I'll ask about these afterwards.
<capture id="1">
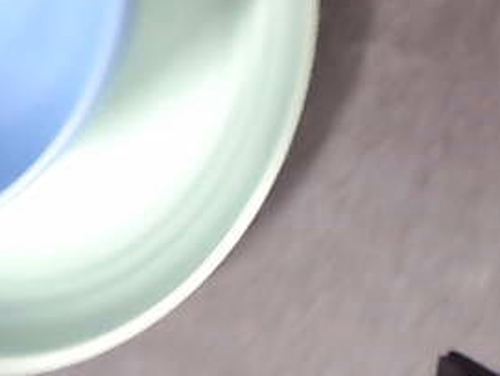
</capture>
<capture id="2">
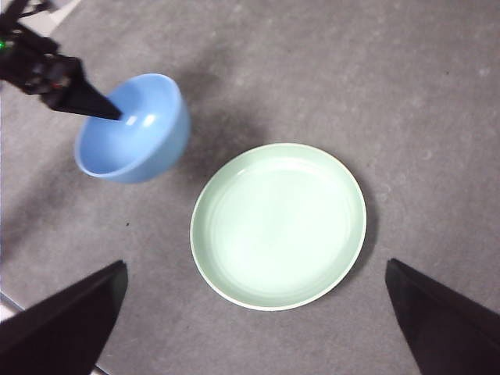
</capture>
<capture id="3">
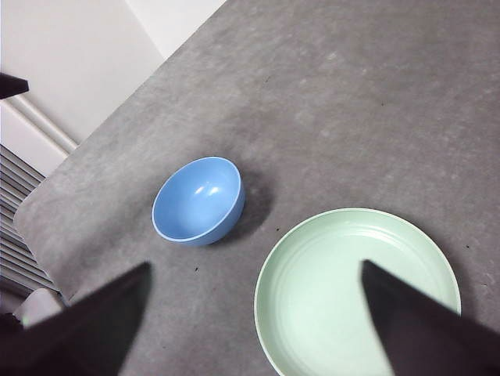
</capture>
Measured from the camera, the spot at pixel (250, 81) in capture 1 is 9 inches away.
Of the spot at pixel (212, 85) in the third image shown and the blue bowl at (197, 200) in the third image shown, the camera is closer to the blue bowl at (197, 200) in the third image shown.
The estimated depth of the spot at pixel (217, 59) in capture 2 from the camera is 23 inches.
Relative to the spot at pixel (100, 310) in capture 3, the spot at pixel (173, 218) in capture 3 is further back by 16 inches.
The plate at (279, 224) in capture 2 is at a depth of 16 inches.
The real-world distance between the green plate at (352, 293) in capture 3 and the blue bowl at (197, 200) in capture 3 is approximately 10 inches.
